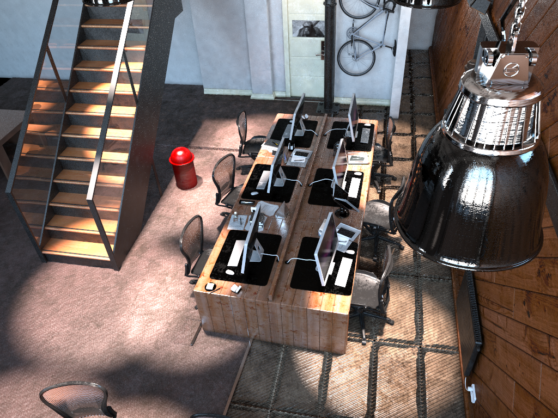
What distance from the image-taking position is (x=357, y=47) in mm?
9393

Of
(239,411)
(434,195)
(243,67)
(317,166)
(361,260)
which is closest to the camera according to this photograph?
(434,195)

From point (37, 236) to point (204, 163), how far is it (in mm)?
3064

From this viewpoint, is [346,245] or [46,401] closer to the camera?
[46,401]

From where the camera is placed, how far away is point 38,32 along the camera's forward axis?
11.1 metres

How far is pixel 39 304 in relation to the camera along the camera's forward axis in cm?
635

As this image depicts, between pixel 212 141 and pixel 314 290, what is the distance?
188 inches

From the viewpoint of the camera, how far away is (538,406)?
3.21 meters

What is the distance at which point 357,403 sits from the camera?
509cm

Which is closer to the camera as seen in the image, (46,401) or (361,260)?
(46,401)

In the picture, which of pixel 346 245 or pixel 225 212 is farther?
pixel 225 212

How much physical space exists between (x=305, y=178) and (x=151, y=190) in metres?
2.87

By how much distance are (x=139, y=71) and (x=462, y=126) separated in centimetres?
640

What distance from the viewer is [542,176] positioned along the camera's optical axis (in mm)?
1267

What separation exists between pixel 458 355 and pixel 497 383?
1.34 m

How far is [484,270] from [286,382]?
435 cm

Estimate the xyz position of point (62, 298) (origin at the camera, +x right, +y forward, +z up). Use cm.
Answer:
(-287, 641, -119)

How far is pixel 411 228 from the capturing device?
1449 millimetres

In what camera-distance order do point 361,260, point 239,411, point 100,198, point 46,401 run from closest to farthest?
point 46,401 < point 239,411 < point 100,198 < point 361,260

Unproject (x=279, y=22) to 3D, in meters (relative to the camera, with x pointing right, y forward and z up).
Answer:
(0.02, 9.53, 3.69)

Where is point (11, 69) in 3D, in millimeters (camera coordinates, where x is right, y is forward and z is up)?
(-6614, 11933, 3438)

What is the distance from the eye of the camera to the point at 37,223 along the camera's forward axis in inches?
265

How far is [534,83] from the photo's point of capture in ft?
3.92
